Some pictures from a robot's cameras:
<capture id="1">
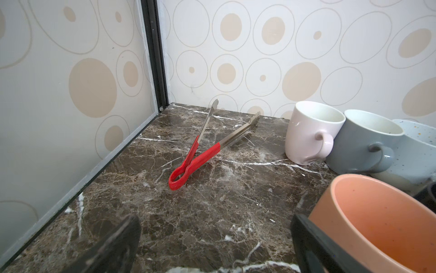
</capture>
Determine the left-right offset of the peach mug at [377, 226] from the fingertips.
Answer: 18.3 cm to the right
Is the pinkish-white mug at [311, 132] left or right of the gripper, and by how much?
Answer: 16.4 cm to the right
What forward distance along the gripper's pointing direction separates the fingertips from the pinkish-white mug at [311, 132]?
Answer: 16.9 cm
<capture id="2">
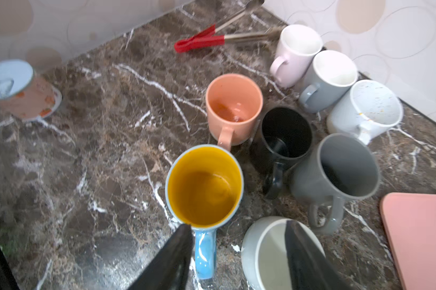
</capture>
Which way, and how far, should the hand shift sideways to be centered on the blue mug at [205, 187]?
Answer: 5.3 cm to the left
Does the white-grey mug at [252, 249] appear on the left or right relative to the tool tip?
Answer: right
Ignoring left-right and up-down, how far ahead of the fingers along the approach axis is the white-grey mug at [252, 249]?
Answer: 6.3 cm
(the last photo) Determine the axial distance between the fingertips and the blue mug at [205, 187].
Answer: 15.9 cm
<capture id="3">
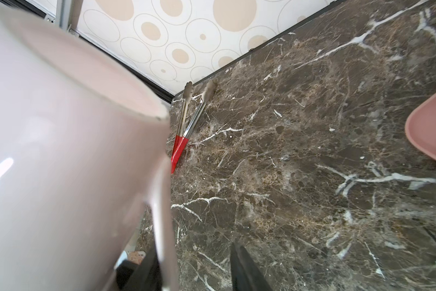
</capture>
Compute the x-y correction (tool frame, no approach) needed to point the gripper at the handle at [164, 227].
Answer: 1.2 cm to the left; 2.6 cm up
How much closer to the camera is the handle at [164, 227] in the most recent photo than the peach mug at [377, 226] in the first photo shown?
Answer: 9.5 cm
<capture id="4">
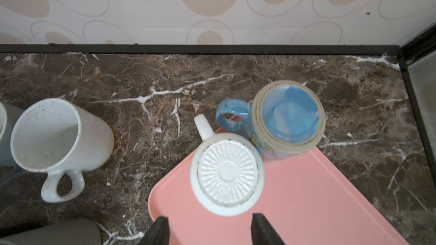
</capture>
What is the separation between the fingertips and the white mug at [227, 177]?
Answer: 11.3 cm
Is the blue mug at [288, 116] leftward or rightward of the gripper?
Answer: right
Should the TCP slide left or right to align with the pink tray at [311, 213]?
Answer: right
